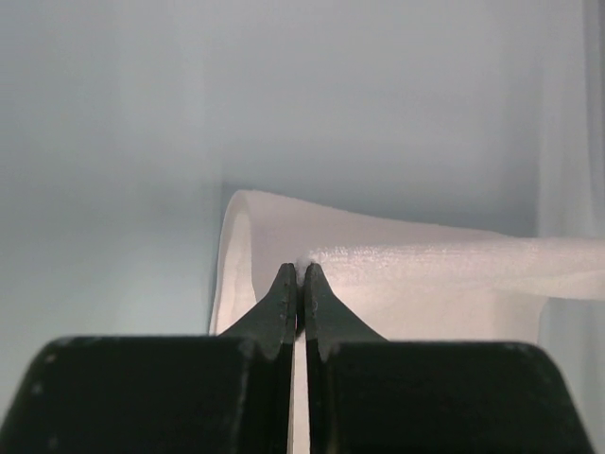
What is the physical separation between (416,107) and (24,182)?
273mm

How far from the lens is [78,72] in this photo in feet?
0.606

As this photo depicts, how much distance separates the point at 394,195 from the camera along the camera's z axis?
292 millimetres

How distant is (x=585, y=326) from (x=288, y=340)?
0.541 meters

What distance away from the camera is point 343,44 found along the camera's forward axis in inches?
10.45

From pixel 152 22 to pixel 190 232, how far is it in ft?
0.385

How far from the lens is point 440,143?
0.318 metres

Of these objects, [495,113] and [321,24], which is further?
[495,113]

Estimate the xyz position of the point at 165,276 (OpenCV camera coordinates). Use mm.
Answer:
(-79, 29, 211)

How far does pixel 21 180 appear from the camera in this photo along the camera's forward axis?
0.178 m

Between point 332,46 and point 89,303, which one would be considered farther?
point 332,46

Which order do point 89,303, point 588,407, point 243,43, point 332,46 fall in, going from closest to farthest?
point 89,303 → point 243,43 → point 332,46 → point 588,407

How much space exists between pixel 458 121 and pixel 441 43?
0.068 meters

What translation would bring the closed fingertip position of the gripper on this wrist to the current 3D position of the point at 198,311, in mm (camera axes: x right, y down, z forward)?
(-61, 33, 71)

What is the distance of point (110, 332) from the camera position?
0.197 meters

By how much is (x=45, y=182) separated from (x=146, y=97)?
6.8cm

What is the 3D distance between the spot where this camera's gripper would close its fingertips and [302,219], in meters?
0.106

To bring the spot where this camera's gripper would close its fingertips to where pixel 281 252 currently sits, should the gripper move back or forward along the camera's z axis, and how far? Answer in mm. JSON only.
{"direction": "forward", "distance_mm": 96}

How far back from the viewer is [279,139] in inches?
9.56

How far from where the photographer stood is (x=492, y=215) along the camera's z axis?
0.356 metres

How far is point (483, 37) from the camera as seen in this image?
349 millimetres

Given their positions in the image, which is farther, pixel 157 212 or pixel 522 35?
pixel 522 35

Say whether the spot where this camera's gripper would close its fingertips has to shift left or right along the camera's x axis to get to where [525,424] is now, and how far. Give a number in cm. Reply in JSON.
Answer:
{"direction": "right", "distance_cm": 2.0}

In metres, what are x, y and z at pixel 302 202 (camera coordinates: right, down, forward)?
(0.000, -0.016, 0.252)

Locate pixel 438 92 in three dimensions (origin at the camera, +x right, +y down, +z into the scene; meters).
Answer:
(0.117, -0.116, 0.317)

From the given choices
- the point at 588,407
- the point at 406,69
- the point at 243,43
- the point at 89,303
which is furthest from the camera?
the point at 588,407

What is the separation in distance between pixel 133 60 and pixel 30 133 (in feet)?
0.209
